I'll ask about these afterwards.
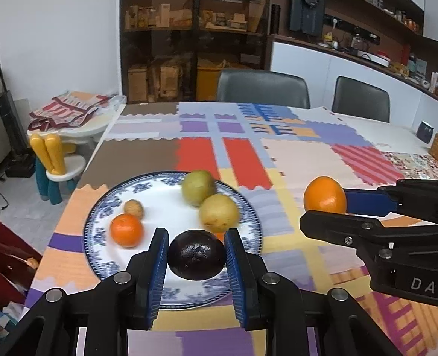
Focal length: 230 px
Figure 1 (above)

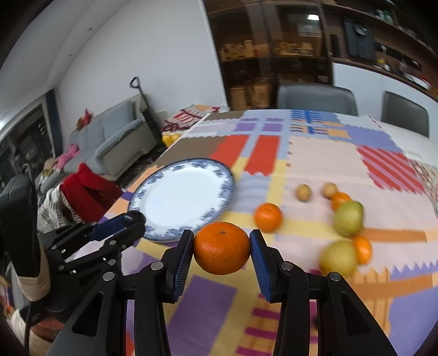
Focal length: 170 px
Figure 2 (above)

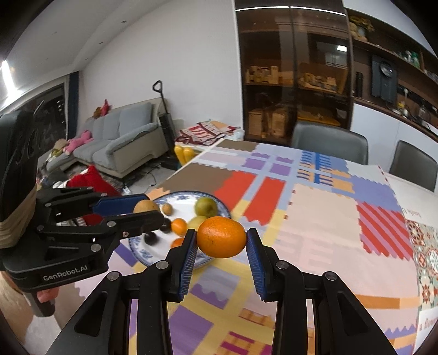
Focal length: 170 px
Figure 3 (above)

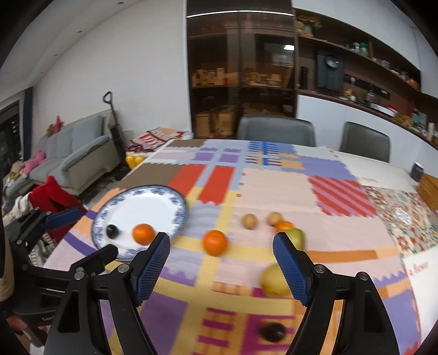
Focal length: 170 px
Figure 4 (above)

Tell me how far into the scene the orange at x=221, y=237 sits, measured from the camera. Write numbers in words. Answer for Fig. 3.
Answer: Ten centimetres
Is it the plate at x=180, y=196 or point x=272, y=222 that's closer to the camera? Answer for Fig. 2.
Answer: Point x=272, y=222
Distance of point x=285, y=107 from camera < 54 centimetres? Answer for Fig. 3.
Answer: No
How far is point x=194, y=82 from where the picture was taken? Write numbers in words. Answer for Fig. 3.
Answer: One hundred fifty-nine centimetres
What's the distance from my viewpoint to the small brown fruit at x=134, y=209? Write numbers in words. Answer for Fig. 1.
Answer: Twenty-seven centimetres
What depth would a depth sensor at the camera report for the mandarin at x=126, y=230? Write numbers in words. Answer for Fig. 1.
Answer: Twenty-three centimetres
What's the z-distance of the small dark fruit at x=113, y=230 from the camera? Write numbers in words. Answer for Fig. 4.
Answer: Twenty-six centimetres
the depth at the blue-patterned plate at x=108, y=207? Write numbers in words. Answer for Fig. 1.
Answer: Twenty-eight centimetres
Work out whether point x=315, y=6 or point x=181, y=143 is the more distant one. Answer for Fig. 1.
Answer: Point x=315, y=6
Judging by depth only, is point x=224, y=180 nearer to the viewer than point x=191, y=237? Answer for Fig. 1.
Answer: No
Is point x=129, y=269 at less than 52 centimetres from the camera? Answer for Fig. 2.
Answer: Yes
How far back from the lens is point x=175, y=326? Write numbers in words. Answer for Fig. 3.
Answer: Eighteen centimetres
